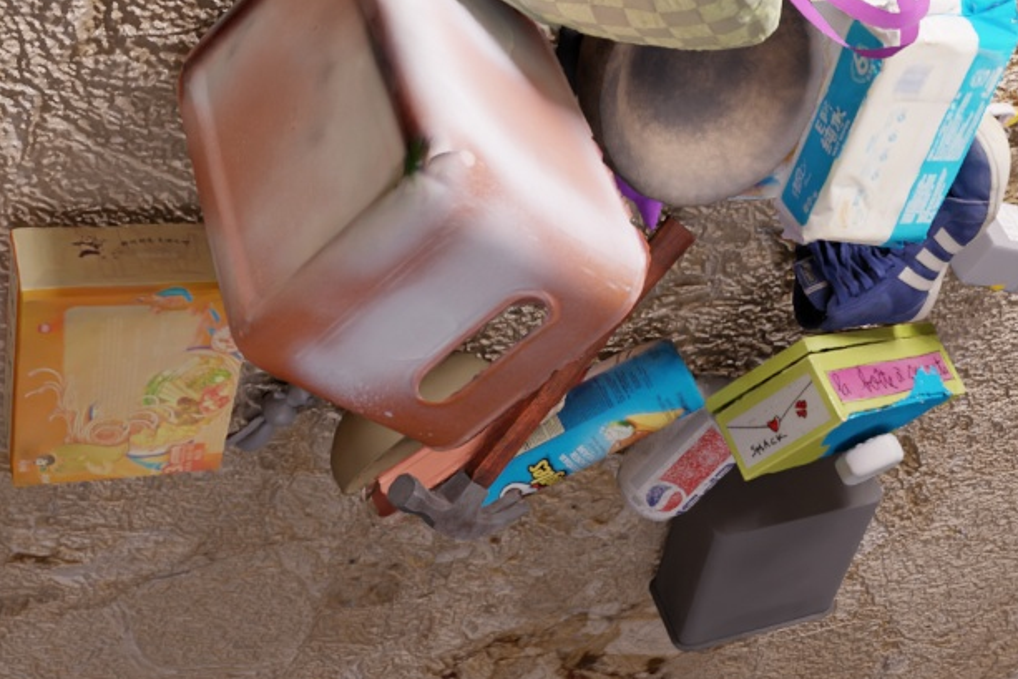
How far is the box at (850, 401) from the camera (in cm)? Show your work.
Edge pixels: (721, 434), (944, 346)
True size parallel to the image plane ~ 20.8 cm
Size in the image = sqrt((944 - 721)**2 + (434 - 346)**2) = 240 px
Focal length ~ 1520 px
Depth = focal length * true size / size in the image = 1520 * 20.8 / 240 = 131.7 cm
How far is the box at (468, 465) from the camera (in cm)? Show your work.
Edge pixels: (367, 492), (557, 402)
True size parallel to the image plane ~ 16.6 cm
Size in the image = sqrt((557 - 367)**2 + (492 - 402)**2) = 210 px
Depth = focal length * true size / size in the image = 1520 * 16.6 / 210 = 120.2 cm
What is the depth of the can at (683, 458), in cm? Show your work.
Edge pixels: (624, 498), (724, 439)
True size parallel to the image plane ~ 10.5 cm
Size in the image = sqrt((724 - 624)**2 + (498 - 439)**2) = 116 px
Depth = focal length * true size / size in the image = 1520 * 10.5 / 116 = 137.6 cm
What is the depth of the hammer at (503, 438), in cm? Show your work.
Edge pixels: (381, 516), (693, 234)
True size parallel to the image plane ~ 32.3 cm
Size in the image = sqrt((693 - 381)**2 + (516 - 234)**2) = 421 px
Depth = focal length * true size / size in the image = 1520 * 32.3 / 421 = 116.6 cm
